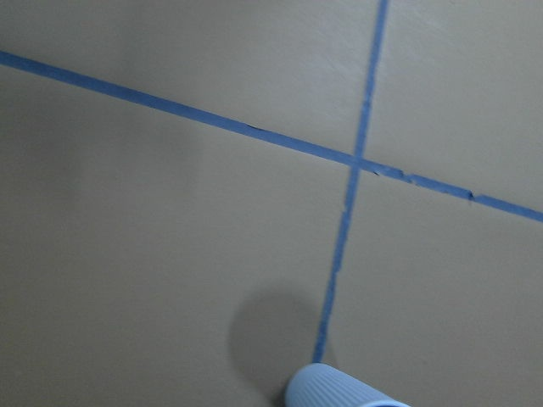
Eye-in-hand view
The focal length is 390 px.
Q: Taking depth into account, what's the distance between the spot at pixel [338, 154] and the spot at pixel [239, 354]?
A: 19.4 cm.
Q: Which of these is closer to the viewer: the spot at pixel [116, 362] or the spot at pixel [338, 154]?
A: The spot at pixel [116, 362].
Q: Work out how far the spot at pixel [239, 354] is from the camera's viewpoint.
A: 32.9 cm.
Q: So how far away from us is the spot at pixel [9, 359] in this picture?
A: 28.9 cm.
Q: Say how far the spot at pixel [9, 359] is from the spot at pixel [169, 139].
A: 20.3 cm.
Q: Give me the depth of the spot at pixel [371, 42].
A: 37.2 cm.
